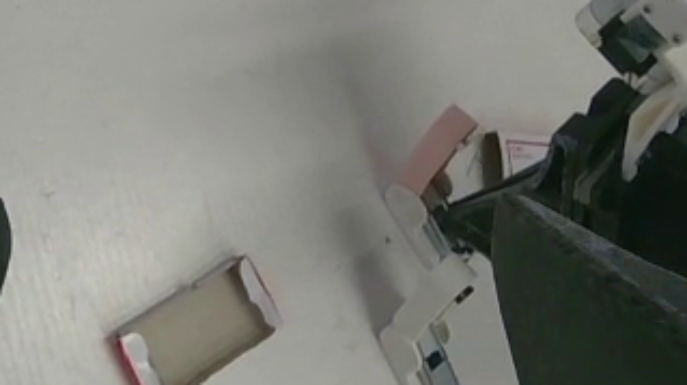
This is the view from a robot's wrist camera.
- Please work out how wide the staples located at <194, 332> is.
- Roughly 42 mm.
